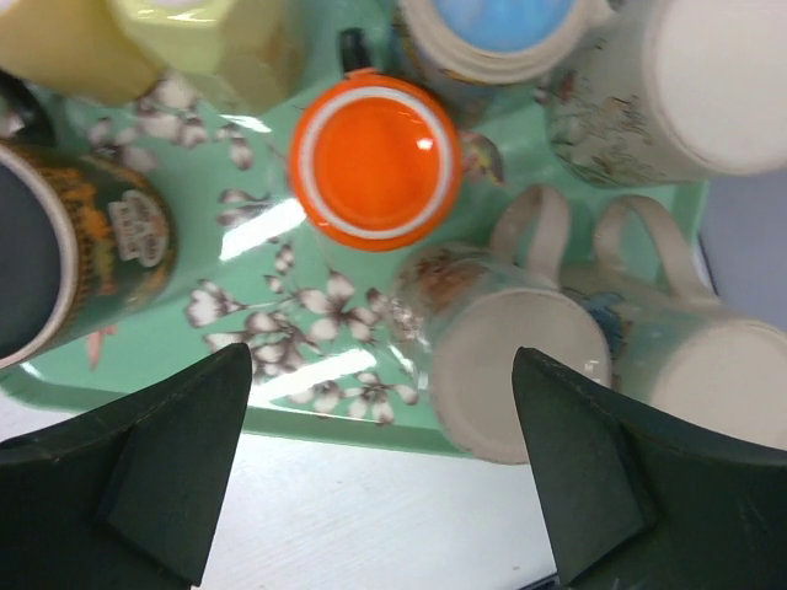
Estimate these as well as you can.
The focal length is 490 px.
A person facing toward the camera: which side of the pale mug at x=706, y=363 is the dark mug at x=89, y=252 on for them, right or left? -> right
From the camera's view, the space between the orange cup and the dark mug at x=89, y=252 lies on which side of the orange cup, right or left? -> left
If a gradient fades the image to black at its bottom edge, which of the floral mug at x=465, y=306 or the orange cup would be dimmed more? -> the floral mug
